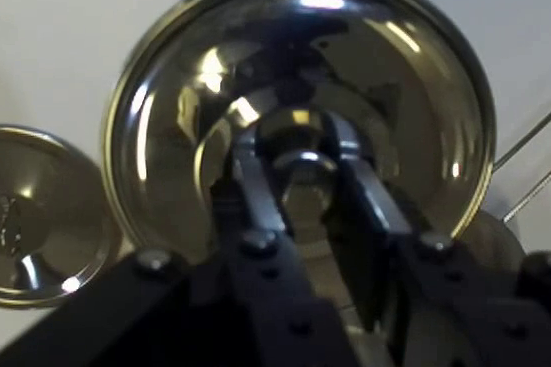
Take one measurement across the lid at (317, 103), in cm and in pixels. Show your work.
True span ≈ 10.0 cm
Edges: (104, 126), (487, 86)
Span in pixels = √((487 - 104)² + (126 - 86)²) = 385 px
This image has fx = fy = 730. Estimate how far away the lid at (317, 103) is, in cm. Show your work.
Distance = focal length · true span / span in pixels = 730 · 10.0 / 385 = 19.0 cm
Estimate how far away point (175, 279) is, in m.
0.12
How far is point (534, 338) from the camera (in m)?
0.10
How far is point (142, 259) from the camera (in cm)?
12.1
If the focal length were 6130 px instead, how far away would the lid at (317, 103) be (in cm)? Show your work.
Distance = focal length · true span / span in pixels = 6130 · 10.0 / 385 = 159.2 cm
